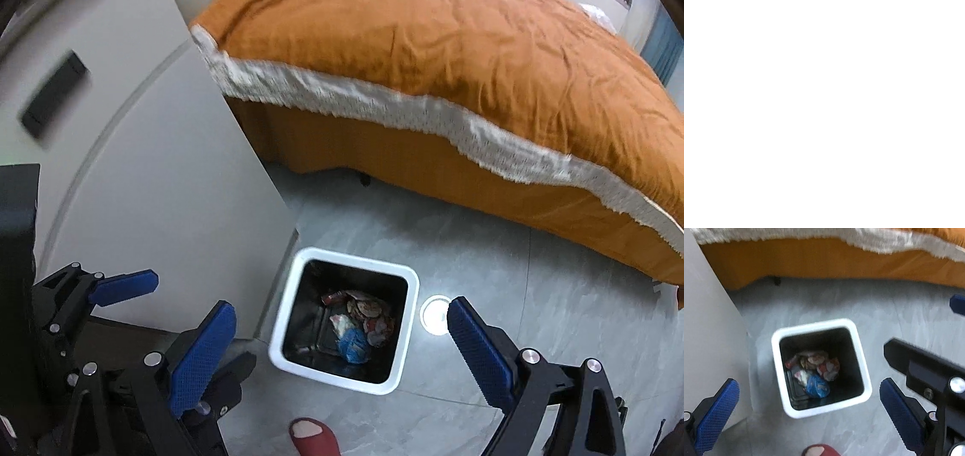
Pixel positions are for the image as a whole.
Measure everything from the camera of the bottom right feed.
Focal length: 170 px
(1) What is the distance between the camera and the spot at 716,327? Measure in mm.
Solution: About 310 mm.
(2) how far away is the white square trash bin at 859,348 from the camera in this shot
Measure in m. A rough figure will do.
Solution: About 0.42 m.
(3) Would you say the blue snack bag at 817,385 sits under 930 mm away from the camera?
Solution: yes
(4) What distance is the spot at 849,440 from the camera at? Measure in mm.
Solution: Roughly 624 mm from the viewpoint.
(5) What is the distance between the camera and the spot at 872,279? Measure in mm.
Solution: 841 mm.
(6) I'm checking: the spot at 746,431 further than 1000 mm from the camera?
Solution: no
